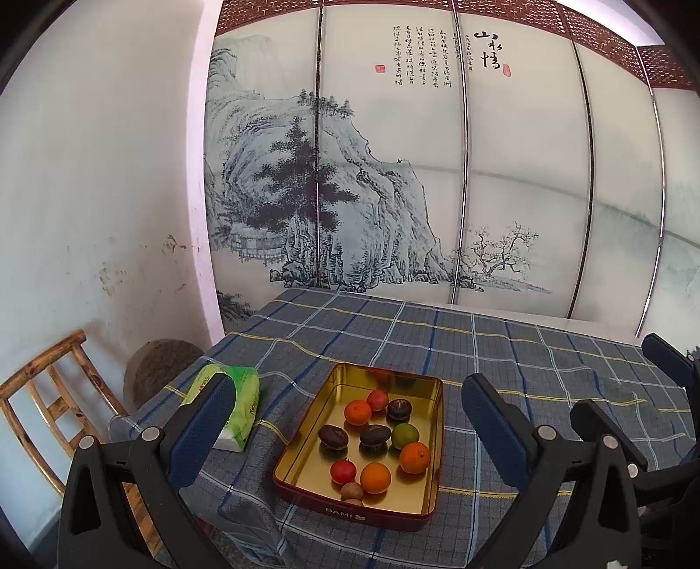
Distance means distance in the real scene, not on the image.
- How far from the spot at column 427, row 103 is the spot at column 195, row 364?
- around 0.984 meters
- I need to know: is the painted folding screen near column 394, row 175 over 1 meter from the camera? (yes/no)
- no
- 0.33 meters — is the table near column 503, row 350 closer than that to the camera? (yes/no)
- no
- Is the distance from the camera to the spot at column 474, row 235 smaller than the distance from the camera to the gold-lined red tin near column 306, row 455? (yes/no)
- no
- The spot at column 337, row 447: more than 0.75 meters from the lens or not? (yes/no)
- no
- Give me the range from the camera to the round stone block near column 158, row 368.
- around 0.779 meters
